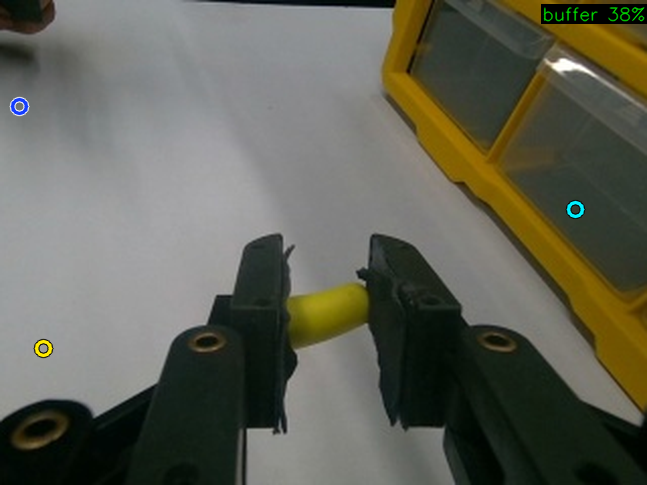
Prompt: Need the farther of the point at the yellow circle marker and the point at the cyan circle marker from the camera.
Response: the point at the cyan circle marker

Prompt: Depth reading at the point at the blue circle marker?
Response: 279 millimeters

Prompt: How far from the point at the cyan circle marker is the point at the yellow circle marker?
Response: 274 millimeters

